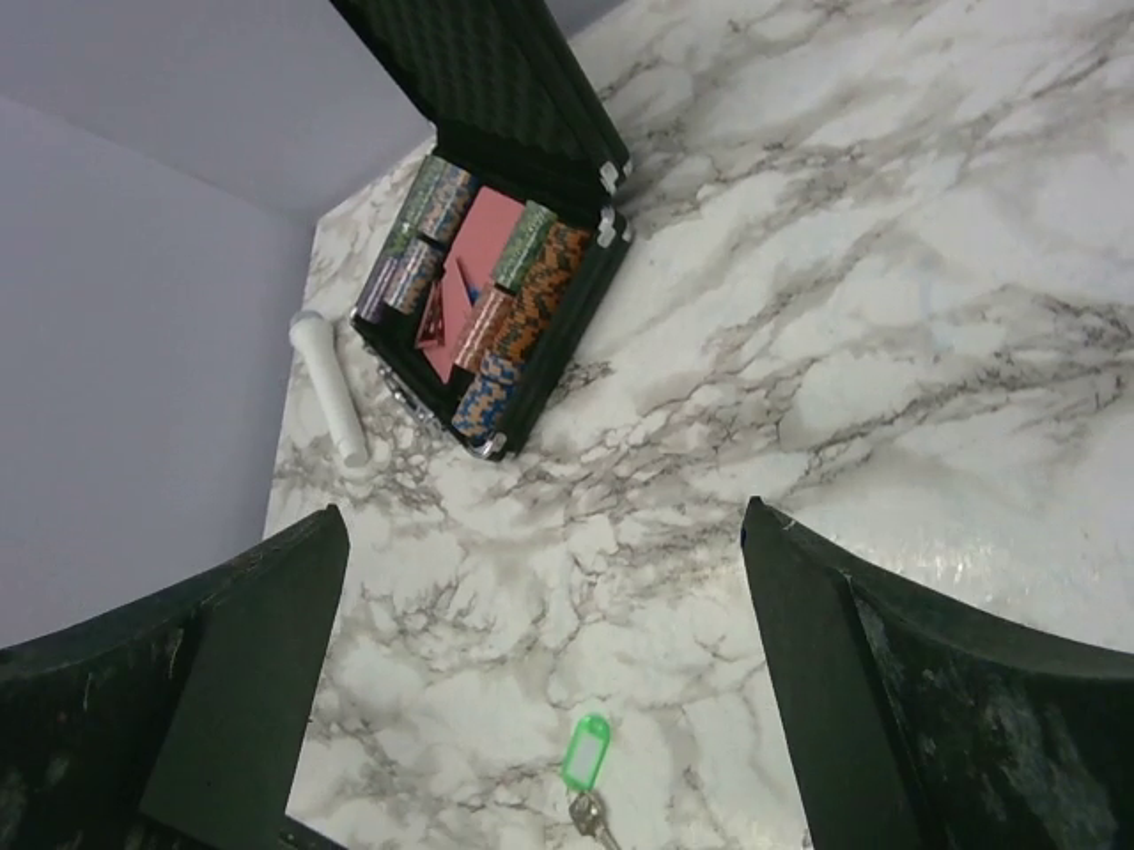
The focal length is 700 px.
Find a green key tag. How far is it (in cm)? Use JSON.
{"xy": [589, 744], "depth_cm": 43.5}
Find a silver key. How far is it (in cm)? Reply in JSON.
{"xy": [589, 813], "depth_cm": 42.3}
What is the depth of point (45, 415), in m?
0.73
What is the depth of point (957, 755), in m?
0.07
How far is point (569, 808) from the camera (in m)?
0.44
